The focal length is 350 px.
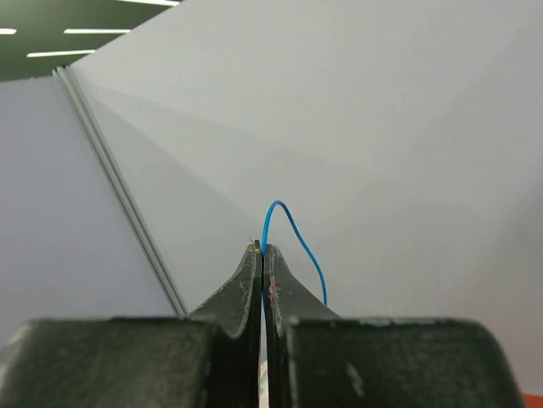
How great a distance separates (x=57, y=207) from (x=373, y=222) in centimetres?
71.4

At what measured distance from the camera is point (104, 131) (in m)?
0.895

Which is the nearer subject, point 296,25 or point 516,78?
point 516,78

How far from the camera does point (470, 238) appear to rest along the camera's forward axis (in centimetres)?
64.2

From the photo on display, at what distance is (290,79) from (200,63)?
0.646 feet

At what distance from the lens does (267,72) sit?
2.189ft

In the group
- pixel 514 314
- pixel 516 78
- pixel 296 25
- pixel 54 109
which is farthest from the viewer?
pixel 54 109

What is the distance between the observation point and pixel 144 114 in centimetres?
82.4

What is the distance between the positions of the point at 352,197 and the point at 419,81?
9.50 inches

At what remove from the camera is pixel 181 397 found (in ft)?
0.097

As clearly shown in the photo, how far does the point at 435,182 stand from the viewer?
24.66 inches

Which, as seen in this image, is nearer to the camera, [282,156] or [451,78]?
[451,78]

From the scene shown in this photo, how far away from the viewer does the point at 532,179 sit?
565 mm

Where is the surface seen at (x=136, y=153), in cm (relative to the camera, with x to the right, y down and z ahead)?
(-34.3, -12.8, 88.2)

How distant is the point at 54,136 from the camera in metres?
0.828

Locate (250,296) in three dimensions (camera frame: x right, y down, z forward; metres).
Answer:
(-0.006, 0.024, 0.091)

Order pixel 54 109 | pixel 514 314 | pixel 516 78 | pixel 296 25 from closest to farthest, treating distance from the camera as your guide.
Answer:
pixel 516 78, pixel 296 25, pixel 514 314, pixel 54 109

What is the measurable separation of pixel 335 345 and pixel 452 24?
631 mm

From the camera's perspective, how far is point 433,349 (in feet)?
0.106

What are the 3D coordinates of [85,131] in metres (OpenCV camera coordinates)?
(-0.480, -0.188, 0.893)

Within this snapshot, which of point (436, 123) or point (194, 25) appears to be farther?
point (194, 25)

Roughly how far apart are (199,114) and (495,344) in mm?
780

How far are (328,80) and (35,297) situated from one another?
747 millimetres
